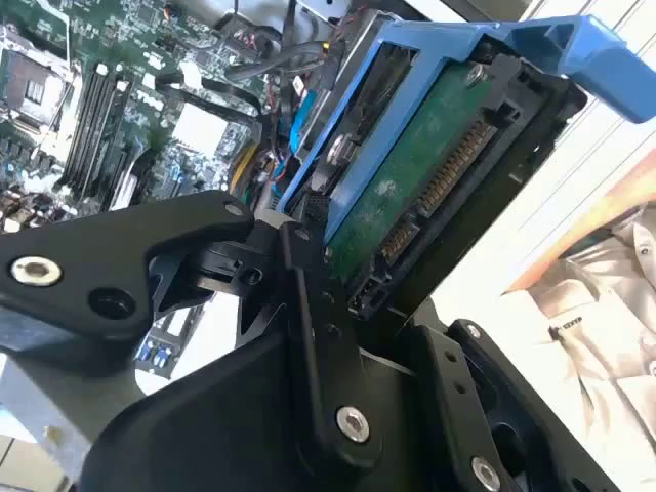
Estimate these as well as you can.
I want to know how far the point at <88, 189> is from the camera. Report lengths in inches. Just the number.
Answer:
17.2
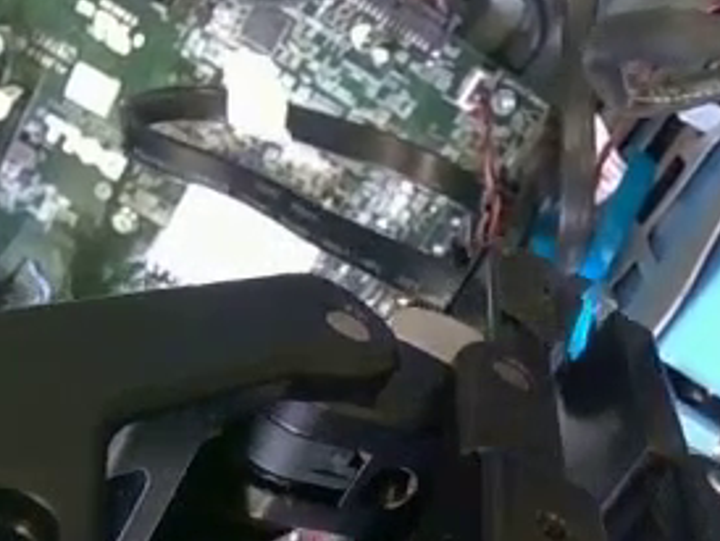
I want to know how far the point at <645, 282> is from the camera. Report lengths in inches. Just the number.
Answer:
8.9
